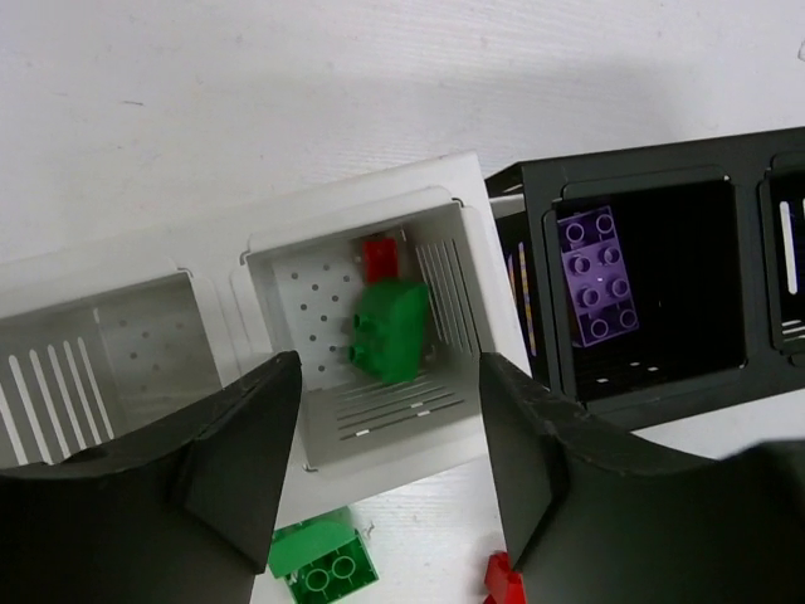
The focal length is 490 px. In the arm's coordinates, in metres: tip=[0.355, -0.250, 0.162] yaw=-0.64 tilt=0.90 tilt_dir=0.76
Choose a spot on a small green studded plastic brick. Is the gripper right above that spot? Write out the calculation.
Small green studded plastic brick: pixel (393, 308)
Going straight down, the gripper lands at: (352, 338)
Gap right in the picture ≈ 0.016 m
Gap up in the picture ≈ 0.015 m
Picture right, in the arm's axes = (cos(yaw), sin(yaw)) = (cos(-0.64), sin(-0.64)) = (0.802, -0.597)
Picture up, in the arm's axes = (-sin(yaw), cos(yaw)) = (0.597, 0.802)
Move = gap right * picture right + gap up * picture up = 0.016 * (0.802, -0.597) + 0.015 * (0.597, 0.802) = (0.022, 0.002) m
Goal = tip + move = (0.355, -0.250) + (0.022, 0.002) = (0.377, -0.248) m
Length of the move = sqrt(0.022^2 + 0.002^2) = 0.022 m
Lined up (within 0.02 m)? 0.022 >= 0.02, so no
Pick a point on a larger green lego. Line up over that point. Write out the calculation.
Larger green lego: pixel (320, 556)
Going straight down, the gripper lands at: (352, 338)
Gap right in the picture ≈ -0.018 m
Gap up in the picture ≈ -0.121 m
Picture right, in the arm's axes = (cos(yaw), sin(yaw)) = (cos(-0.64), sin(-0.64)) = (0.802, -0.597)
Picture up, in the arm's axes = (-sin(yaw), cos(yaw)) = (0.597, 0.802)
Move = gap right * picture right + gap up * picture up = -0.018 * (0.802, -0.597) + (-0.121) * (0.597, 0.802) = (-0.087, -0.086) m
Goal = tip + move = (0.355, -0.250) + (-0.087, -0.086) = (0.268, -0.336) m
Length of the move = sqrt((-0.087)^2 + (-0.086)^2) = 0.122 m
Already lined up (within 0.02 m)? 0.122 >= 0.02, so no
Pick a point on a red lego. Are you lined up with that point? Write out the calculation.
Red lego: pixel (379, 252)
Going straight down, the gripper lands at: (352, 338)
Gap right in the picture ≈ 0.014 m
Gap up in the picture ≈ 0.044 m
Picture right, in the arm's axes = (cos(yaw), sin(yaw)) = (cos(-0.64), sin(-0.64)) = (0.802, -0.597)
Picture up, in the arm's axes = (-sin(yaw), cos(yaw)) = (0.597, 0.802)
Move = gap right * picture right + gap up * picture up = 0.014 * (0.802, -0.597) + 0.044 * (0.597, 0.802) = (0.037, 0.027) m
Goal = tip + move = (0.355, -0.250) + (0.037, 0.027) = (0.392, -0.223) m
Length of the move = sqrt(0.037^2 + 0.027^2) = 0.046 m
Lined up (within 0.02 m)? 0.046 >= 0.02, so no
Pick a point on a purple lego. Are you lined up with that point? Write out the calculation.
Purple lego: pixel (594, 264)
Going straight down, the gripper lands at: (352, 338)
Gap right in the picture ≈ 0.113 m
Gap up in the picture ≈ 0.036 m
Picture right, in the arm's axes = (cos(yaw), sin(yaw)) = (cos(-0.64), sin(-0.64)) = (0.802, -0.597)
Picture up, in the arm's axes = (-sin(yaw), cos(yaw)) = (0.597, 0.802)
Move = gap right * picture right + gap up * picture up = 0.113 * (0.802, -0.597) + 0.036 * (0.597, 0.802) = (0.112, -0.039) m
Goal = tip + move = (0.355, -0.250) + (0.112, -0.039) = (0.467, -0.289) m
Length of the move = sqrt(0.112^2 + (-0.039)^2) = 0.119 m
Lined up (within 0.02 m)? 0.119 >= 0.02, so no
